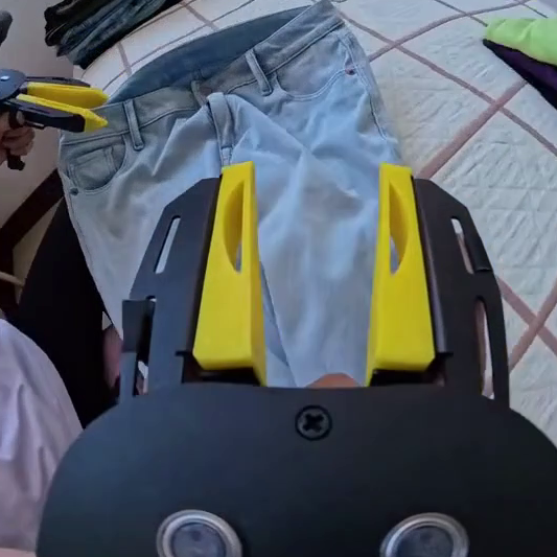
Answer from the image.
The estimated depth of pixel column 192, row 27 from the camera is 40 centimeters.
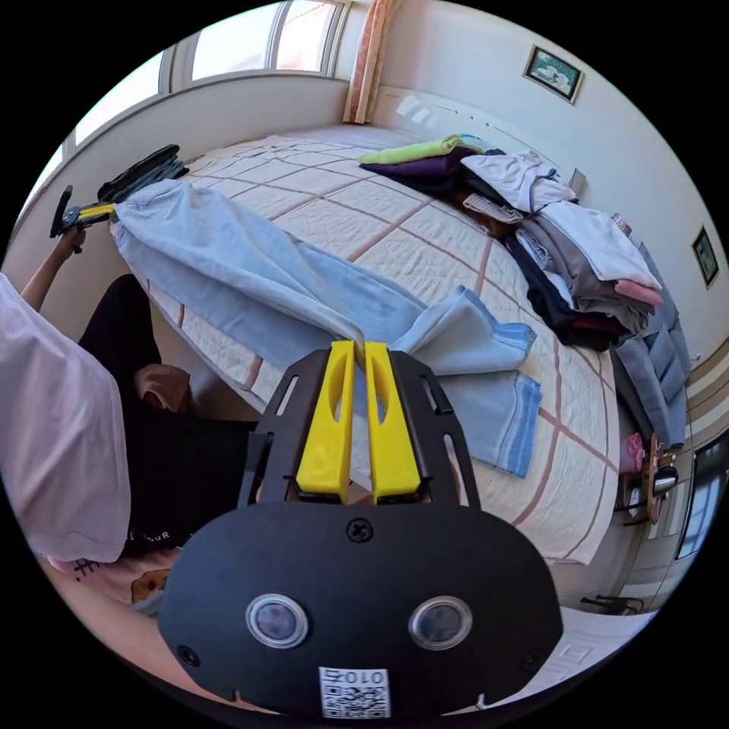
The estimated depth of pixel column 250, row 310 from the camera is 21 centimeters.
